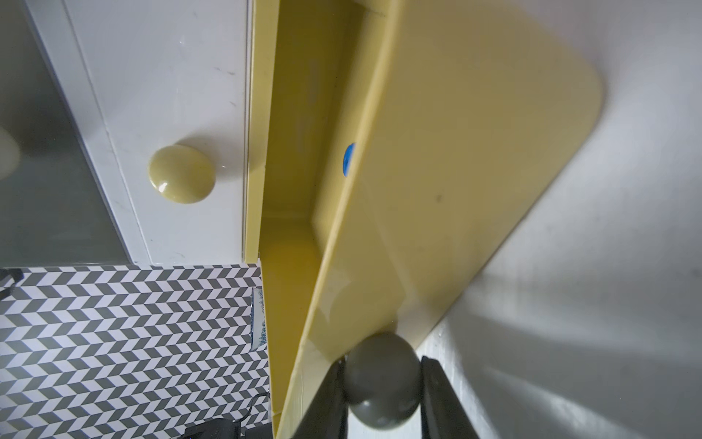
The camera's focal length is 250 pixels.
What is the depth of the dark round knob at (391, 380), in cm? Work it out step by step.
Physical size ≈ 2.3 cm
Edge pixels: (344, 381), (420, 380)
Size in the image = √((420 - 344)² + (381 - 380)²) = 76 px
Distance from the camera = focal length · physical size / size in the image = 250 · 2.3 / 76 = 7.6 cm
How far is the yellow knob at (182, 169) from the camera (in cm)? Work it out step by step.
Physical size ≈ 2.8 cm
Edge pixels: (171, 199), (192, 147)
Size in the image = √((192 - 171)² + (199 - 147)²) = 56 px
Distance from the camera = focal length · physical size / size in the image = 250 · 2.8 / 56 = 12.5 cm
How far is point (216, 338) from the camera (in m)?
0.653
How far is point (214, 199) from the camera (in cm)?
16.3
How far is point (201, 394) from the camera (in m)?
0.667
